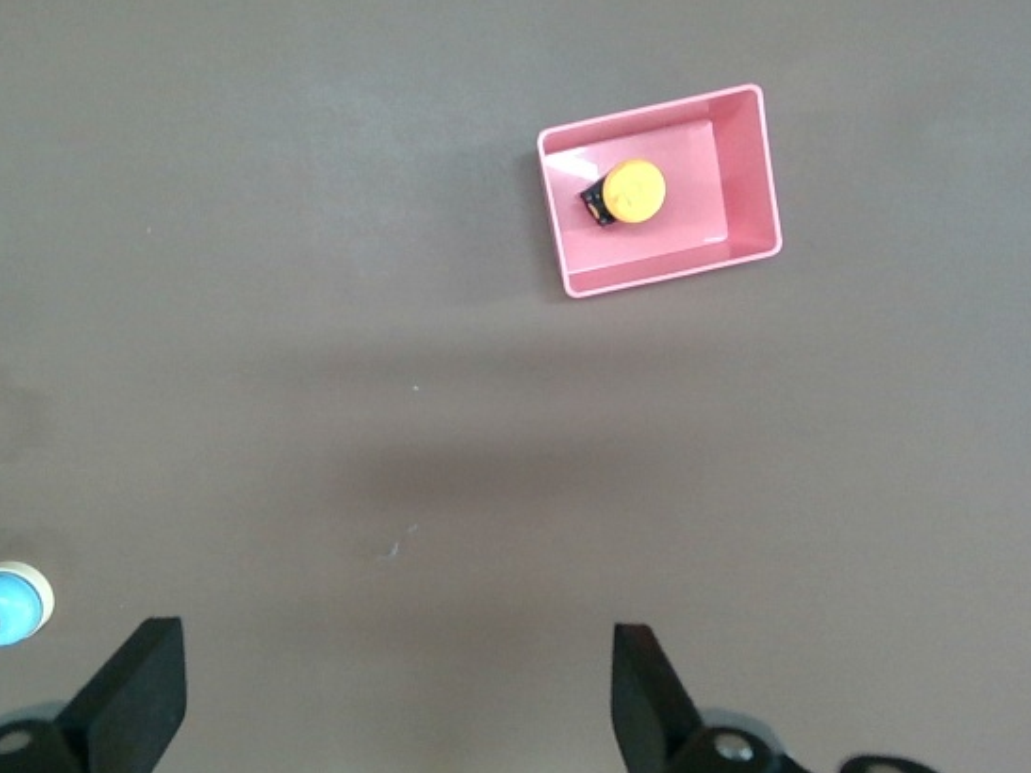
- Tell me the width of the yellow button in the real world. (in cm)
- 3.8 cm
- How far from the pink bin located at 719,217 is the yellow button located at 634,185 in cm?
- 11.7 cm
- Which sits closer to the camera, the pink bin or the yellow button, in this frame?
- The yellow button
